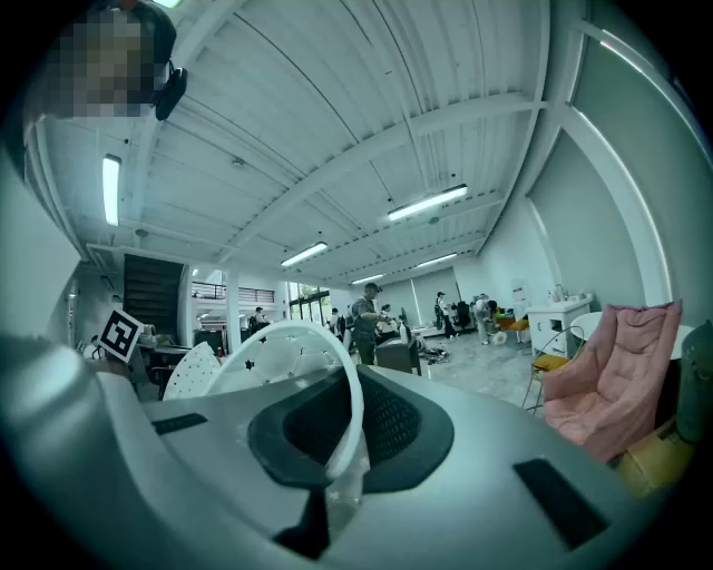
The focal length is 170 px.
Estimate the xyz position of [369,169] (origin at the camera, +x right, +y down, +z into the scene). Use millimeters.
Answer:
(210, -1460, 1954)

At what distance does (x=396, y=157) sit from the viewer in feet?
5.873

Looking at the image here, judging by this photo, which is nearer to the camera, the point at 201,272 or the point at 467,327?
the point at 201,272

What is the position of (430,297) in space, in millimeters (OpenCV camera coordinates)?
(2490, 530, 5114)

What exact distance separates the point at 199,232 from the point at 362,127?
122.40 inches

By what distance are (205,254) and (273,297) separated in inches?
101.11

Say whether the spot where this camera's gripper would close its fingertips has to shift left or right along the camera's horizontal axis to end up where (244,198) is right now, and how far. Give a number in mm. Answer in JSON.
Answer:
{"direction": "left", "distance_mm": 1547}

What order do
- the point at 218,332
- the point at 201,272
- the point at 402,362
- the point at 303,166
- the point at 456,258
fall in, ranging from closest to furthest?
1. the point at 303,166
2. the point at 402,362
3. the point at 218,332
4. the point at 201,272
5. the point at 456,258

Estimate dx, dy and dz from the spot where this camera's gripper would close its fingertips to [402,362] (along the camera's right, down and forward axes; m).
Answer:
(0.687, 1.063, 2.024)

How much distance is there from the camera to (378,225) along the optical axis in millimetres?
3346

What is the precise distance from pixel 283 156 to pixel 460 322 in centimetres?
648.2

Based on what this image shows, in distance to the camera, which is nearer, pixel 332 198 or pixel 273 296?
pixel 332 198

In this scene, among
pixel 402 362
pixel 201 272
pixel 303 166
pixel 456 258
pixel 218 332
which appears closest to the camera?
pixel 303 166

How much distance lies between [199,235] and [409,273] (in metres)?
5.584

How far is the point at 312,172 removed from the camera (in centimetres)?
187.2

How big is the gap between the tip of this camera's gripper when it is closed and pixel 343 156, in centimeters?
214.6

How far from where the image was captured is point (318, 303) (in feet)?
17.044

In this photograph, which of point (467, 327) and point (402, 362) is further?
point (467, 327)

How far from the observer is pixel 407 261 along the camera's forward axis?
5.104 metres

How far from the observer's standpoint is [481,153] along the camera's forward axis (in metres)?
1.638

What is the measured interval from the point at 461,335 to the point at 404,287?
2.652m

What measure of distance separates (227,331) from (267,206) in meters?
2.875

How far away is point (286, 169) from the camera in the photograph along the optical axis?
1.760m

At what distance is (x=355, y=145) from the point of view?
1.588 meters

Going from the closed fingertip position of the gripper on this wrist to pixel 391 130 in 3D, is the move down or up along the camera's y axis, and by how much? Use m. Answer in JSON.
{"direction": "up", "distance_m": 1.624}

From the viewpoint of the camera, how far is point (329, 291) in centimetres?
535.9

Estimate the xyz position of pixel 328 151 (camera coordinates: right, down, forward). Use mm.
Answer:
(-287, -1481, 1631)
